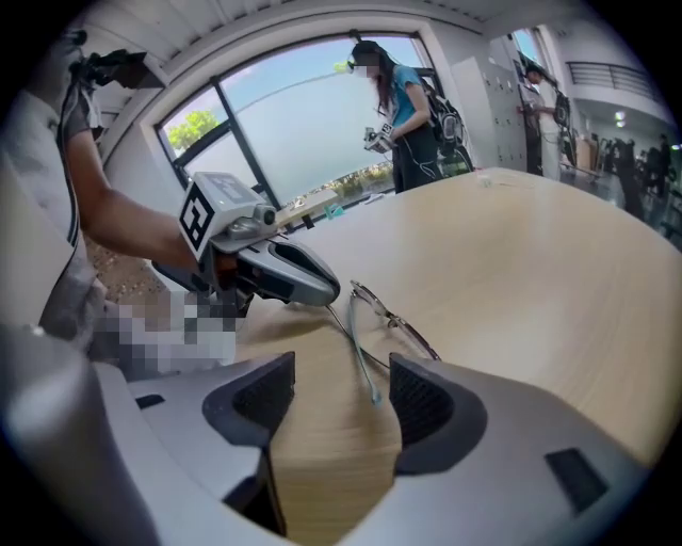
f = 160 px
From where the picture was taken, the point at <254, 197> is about 18.4 cm away.
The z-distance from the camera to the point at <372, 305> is 18.5 cm.
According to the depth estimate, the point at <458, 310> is 14.3 cm from the camera.
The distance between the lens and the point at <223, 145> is 130.4 cm.
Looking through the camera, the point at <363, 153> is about 171.6 cm away.
